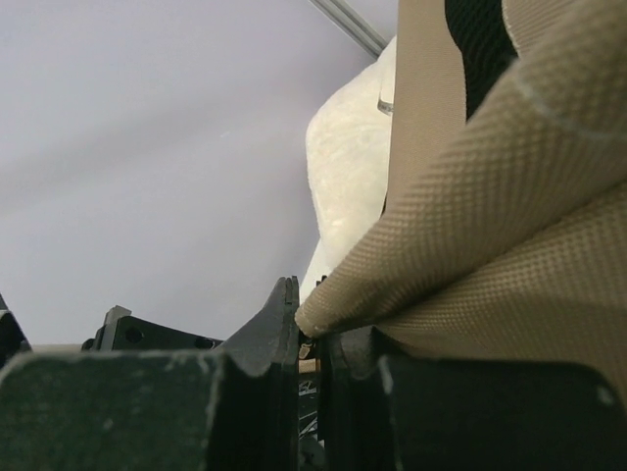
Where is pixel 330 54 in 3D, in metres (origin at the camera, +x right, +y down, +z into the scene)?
(0.033, -0.382, 0.782)

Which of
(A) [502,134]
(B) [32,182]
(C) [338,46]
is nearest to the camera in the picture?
(A) [502,134]

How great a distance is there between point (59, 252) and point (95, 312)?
0.112m

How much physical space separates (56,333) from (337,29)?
2.485 ft

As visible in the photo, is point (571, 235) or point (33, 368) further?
point (571, 235)

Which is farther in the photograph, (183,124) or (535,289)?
(183,124)

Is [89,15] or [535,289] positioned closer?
[535,289]

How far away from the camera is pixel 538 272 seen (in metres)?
0.082

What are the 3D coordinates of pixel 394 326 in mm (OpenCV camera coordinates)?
(21, 23, 102)

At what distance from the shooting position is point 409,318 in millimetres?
100

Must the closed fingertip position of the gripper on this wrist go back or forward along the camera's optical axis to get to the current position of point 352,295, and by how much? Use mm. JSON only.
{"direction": "back", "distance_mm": 64}

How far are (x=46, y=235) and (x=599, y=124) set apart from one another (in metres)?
0.675

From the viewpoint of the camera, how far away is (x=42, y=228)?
0.562 m

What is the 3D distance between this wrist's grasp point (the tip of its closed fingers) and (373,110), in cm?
53.3

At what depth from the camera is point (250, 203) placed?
2.420ft

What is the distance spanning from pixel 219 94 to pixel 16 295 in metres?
0.450

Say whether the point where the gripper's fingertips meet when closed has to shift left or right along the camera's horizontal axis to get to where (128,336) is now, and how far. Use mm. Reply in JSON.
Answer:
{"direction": "left", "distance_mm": 87}

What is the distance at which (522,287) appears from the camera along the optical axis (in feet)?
0.276

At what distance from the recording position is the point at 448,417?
31 mm

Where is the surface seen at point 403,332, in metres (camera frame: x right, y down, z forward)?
(0.024, 0.025, 0.103)

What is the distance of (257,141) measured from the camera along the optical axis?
725mm

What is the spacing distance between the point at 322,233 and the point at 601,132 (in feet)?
1.779

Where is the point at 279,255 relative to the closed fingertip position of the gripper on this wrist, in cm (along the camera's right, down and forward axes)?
(-7.1, 1.3, 64.4)

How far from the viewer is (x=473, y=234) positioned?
0.079 m

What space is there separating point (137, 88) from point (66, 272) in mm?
308

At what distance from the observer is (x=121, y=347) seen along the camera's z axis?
174 millimetres

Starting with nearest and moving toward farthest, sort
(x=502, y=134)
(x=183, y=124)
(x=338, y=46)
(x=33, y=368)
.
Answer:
(x=33, y=368), (x=502, y=134), (x=183, y=124), (x=338, y=46)
